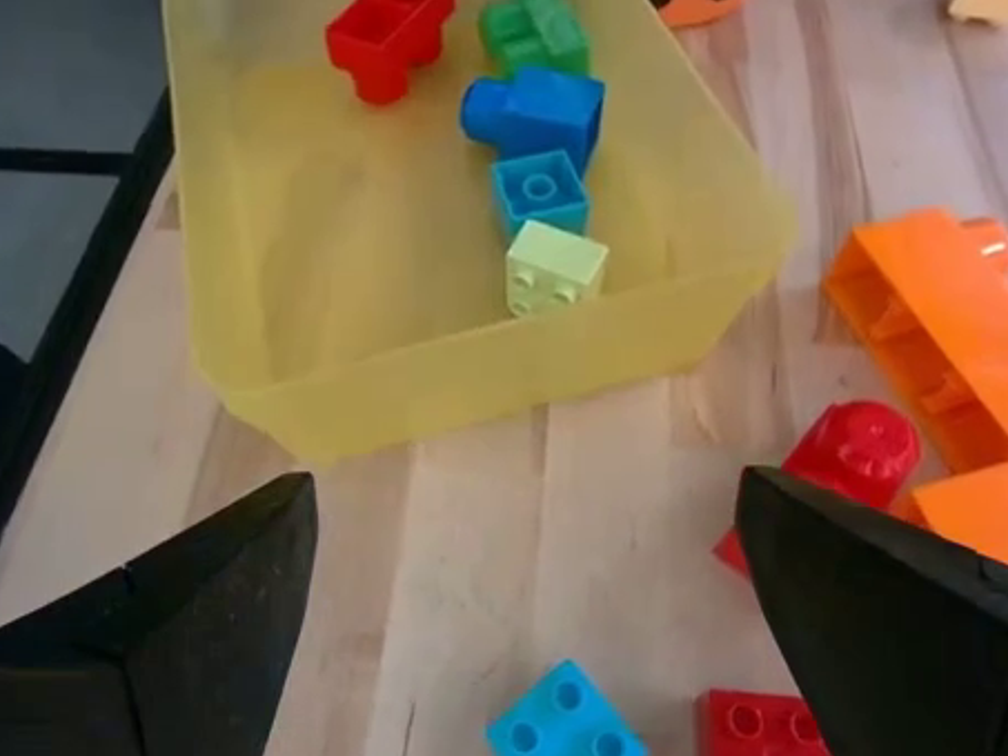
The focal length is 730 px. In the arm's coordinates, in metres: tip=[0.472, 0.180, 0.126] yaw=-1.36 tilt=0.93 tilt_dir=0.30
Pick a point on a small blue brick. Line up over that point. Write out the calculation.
Small blue brick: at (561, 734)
Where the gripper would land: (559, 664)
Error right in the picture: about -0.001 m
Error up in the picture: about -0.018 m
Picture right, in the arm's axes = (cos(yaw), sin(yaw)) = (cos(-1.36), sin(-1.36)) = (0.209, -0.978)
Picture up, in the arm's axes = (-sin(yaw), cos(yaw)) = (0.978, 0.209)
Move = error right * picture right + error up * picture up = -0.001 * (0.209, -0.978) + (-0.018) * (0.978, 0.209) = (-0.018, -0.003) m
New position = tip + move = (0.472, 0.180) + (-0.018, -0.003) = (0.454, 0.177) m
Length of the move = sqrt((-0.018)^2 + (-0.003)^2) = 0.018 m
Lined up before moving (within 0.02 m)? 0.018 < 0.02, so yes
